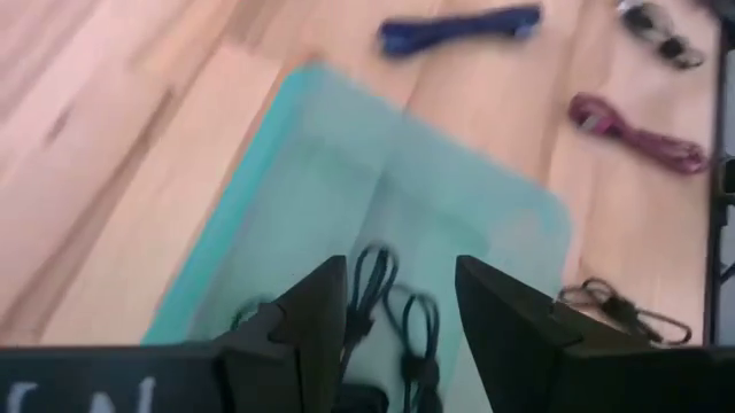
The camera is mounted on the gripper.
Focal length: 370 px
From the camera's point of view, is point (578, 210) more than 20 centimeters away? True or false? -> true
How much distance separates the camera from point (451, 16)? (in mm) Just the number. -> 321
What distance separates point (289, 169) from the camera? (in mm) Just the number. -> 245
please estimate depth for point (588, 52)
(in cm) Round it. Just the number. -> 37
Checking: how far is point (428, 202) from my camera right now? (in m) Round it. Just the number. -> 0.27
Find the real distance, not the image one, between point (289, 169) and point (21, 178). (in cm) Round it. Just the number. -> 14
